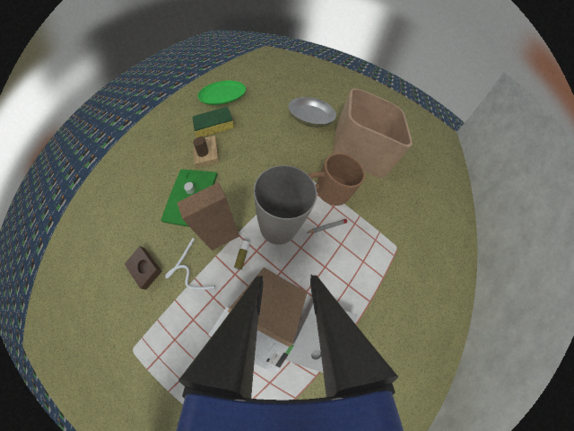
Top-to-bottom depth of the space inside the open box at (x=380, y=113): 11.5 centimetres
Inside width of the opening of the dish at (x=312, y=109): 13.3 centimetres
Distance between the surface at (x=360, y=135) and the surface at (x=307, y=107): 25.9 centimetres
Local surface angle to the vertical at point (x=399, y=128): 0 deg
